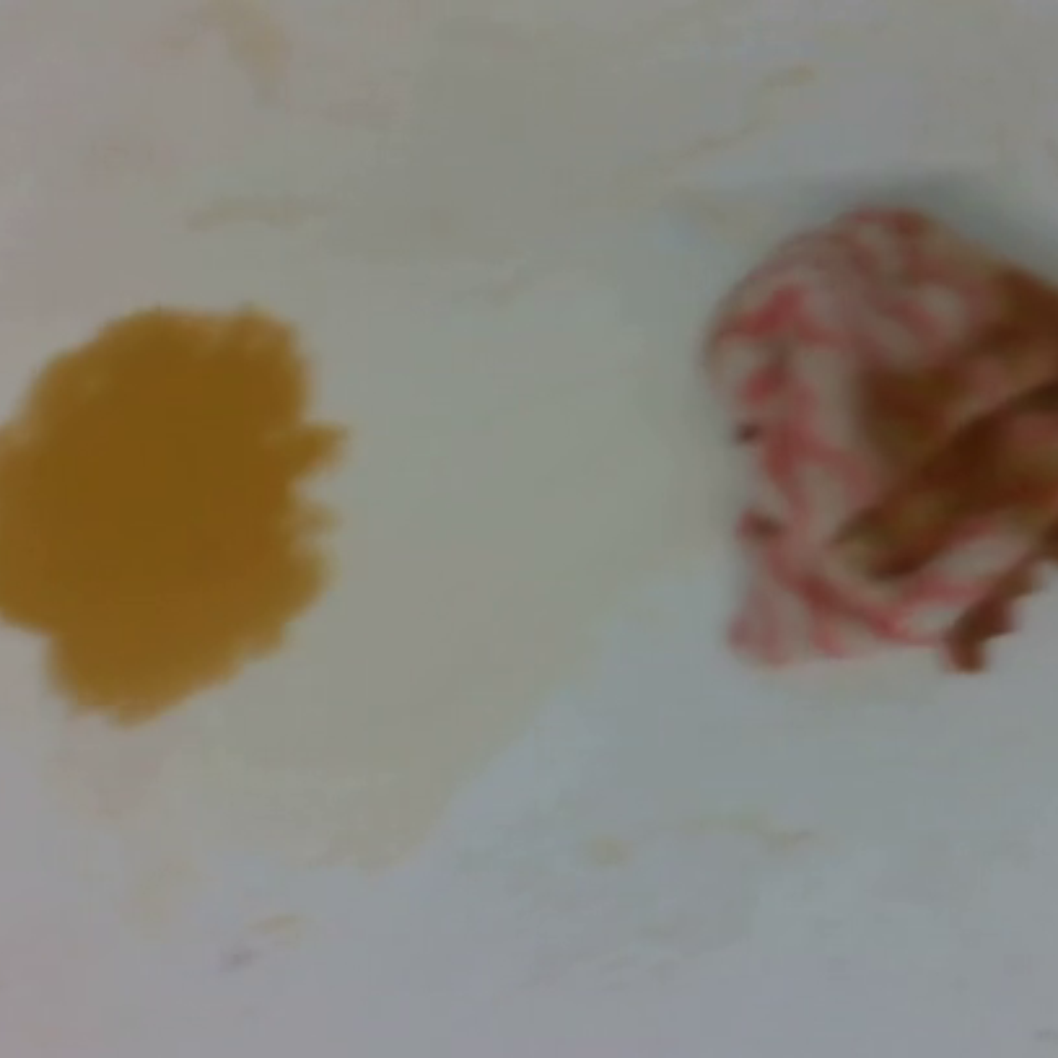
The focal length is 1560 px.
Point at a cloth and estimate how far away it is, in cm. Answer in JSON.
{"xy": [895, 374], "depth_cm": 36.8}
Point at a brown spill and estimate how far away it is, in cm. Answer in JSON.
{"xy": [146, 530], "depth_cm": 46.8}
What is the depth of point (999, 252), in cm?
40.9
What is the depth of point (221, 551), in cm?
45.9
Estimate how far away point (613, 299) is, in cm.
43.9
